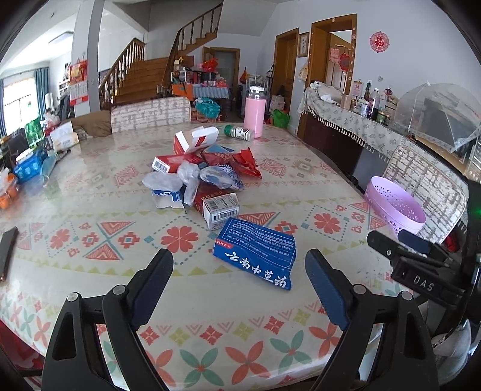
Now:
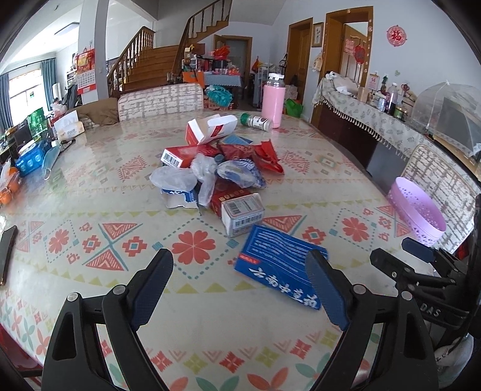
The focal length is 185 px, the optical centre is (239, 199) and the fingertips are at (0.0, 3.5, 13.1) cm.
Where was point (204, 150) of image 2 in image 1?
[190, 158]
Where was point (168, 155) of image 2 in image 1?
[158, 163]
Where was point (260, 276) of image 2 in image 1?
[235, 259]
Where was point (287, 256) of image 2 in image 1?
[258, 242]
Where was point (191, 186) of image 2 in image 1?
[178, 188]
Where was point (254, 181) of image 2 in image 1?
[231, 183]
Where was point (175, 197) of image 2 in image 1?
[164, 199]
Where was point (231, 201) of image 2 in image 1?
[211, 199]
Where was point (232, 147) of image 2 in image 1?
[214, 155]
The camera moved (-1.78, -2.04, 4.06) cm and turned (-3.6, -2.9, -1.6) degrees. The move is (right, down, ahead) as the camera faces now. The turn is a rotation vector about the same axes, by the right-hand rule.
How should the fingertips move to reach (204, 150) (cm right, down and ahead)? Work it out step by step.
Same point in image 1: (190, 158)
Lens distortion: small
Without the rotation = (190, 158) rotated by (3.6, 2.9, 1.6) degrees = (201, 145)
Shift in y = 145 - 150 = -5 px, too small to triangulate
Depth by eye ~ 33.1 cm
Right of the camera ~ -6.4 cm
Down from the camera ~ -9.2 cm
Offset = (right, down, depth) - fingertips = (-6.4, -9.2, 33.1) - (0.0, 3.5, 13.1) = (-6.4, -12.7, 20.0) cm
Between the fingers? no
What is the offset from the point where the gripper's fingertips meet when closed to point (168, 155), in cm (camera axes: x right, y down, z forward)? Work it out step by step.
Same point in image 1: (158, 163)
Lens distortion: small
Without the rotation = (158, 163) rotated by (3.6, 2.9, 1.6) degrees = (169, 150)
Shift in y = 150 - 155 = -5 px, too small to triangulate
Depth by eye ~ 26.0 cm
Right of the camera ~ -10.7 cm
Down from the camera ~ -6.7 cm
Offset = (right, down, depth) - fingertips = (-10.7, -6.7, 26.0) - (0.0, 3.5, 13.1) = (-10.7, -10.2, 12.9) cm
Between the fingers? no
